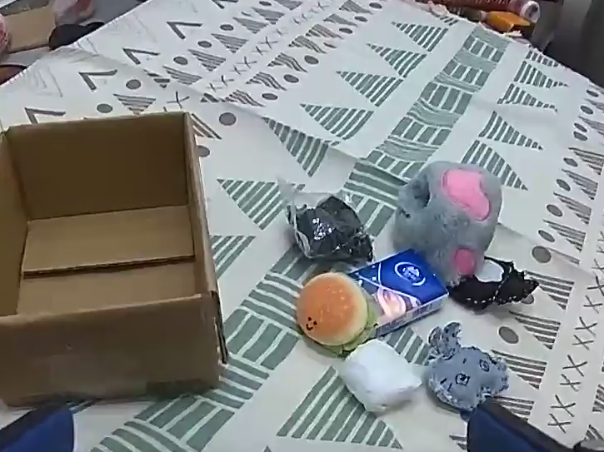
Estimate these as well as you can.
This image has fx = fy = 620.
On a centred gripper, which side is a bumper pad against the empty cardboard box near column 92, row 259 least needed, left or right?
Answer:
right
Suppose you trimmed away the left half of the picture. Would most of the empty cardboard box near column 92, row 259 remain?
Answer:
no
Scanning the photo from its right edge to its left, does the centre come after or before the blue tissue pack near column 401, row 290?
Answer:
after
